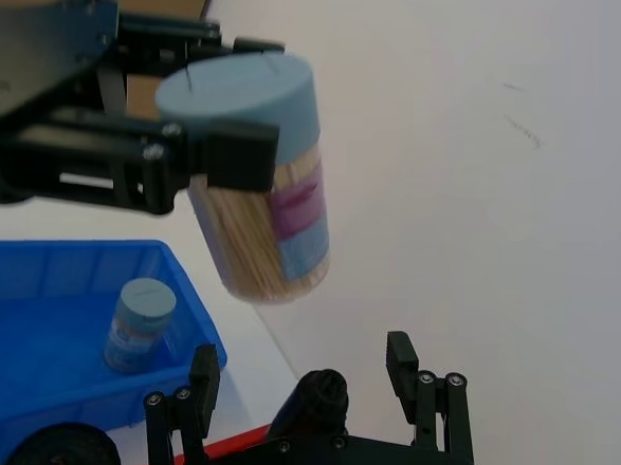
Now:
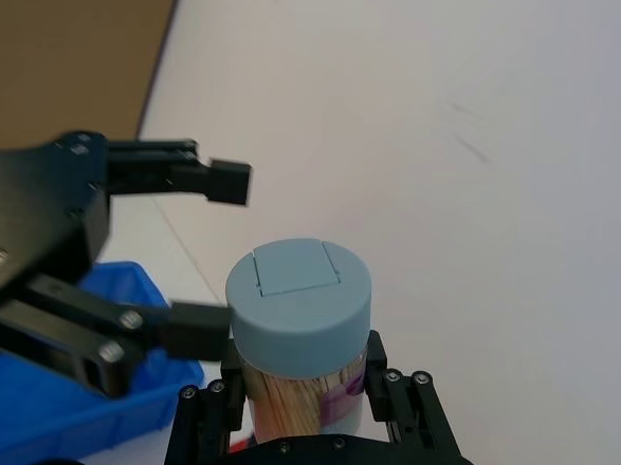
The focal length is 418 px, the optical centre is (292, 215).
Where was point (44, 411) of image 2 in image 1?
[67, 383]
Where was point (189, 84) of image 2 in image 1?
hidden
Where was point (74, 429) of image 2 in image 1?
[94, 400]
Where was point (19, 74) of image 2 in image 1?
hidden
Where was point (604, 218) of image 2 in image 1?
out of view
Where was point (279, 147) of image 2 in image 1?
hidden
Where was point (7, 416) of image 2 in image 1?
[30, 385]
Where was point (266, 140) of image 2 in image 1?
hidden
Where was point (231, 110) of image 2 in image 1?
hidden
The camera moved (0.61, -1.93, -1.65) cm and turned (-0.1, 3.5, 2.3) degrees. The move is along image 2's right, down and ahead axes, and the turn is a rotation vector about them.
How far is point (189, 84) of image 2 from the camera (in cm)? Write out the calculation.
In image 1: hidden, so can't triangulate
Depth by eye ≈ 66.6 cm
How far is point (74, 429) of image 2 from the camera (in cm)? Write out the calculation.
In image 1: (94, 400)
Lens distortion: small
With the camera's turn undone = (94, 400) rotated by (0.1, -3.5, -2.3) degrees = (70, 413)
Parallax in y = 413 - 429 = -16 px
Pixels from centre = 413 - 215 = 198 px
Depth = (focal length × move down - pixels from centre × move ahead) / parallax = (418 × (-1.93) - 198 × (-1.65)) / (-16) = (-806.74 - (-326.7)) / (-16) = -480.04 / (-16) = 30.0 cm
